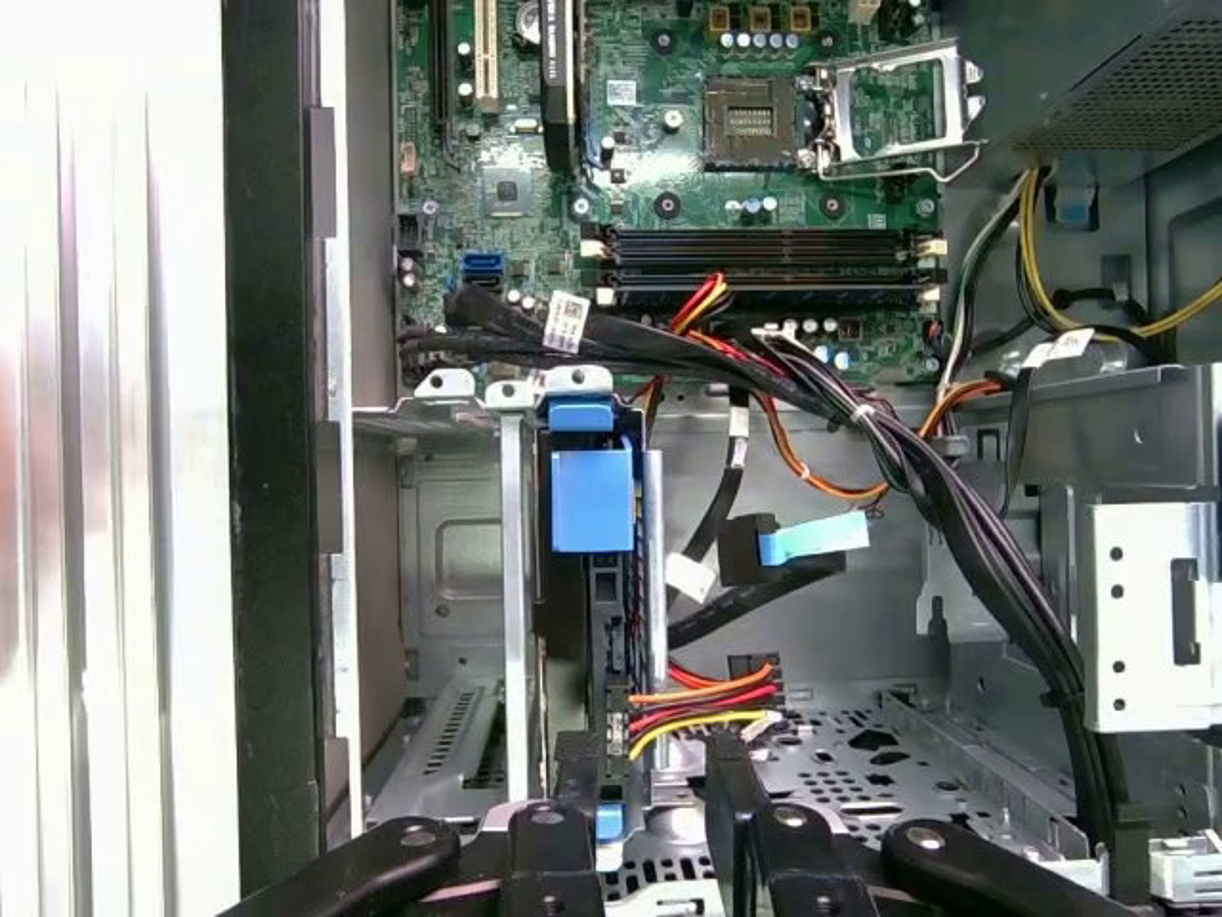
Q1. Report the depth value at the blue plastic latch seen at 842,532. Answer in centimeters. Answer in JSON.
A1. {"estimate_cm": 16.4}

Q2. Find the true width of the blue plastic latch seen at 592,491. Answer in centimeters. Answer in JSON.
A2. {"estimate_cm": 2.1}

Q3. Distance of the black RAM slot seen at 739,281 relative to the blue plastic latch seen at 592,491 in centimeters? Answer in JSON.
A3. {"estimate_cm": 17.2}

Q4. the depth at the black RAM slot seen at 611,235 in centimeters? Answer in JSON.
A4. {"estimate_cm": 32.3}

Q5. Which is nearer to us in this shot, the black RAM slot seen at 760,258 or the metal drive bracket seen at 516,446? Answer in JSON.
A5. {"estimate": "metal drive bracket"}

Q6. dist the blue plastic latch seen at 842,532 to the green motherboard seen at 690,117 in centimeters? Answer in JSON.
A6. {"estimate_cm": 24.3}

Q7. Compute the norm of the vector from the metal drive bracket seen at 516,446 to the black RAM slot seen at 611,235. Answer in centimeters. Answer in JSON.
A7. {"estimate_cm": 15.9}

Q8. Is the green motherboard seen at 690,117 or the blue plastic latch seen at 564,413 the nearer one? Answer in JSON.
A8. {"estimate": "blue plastic latch"}

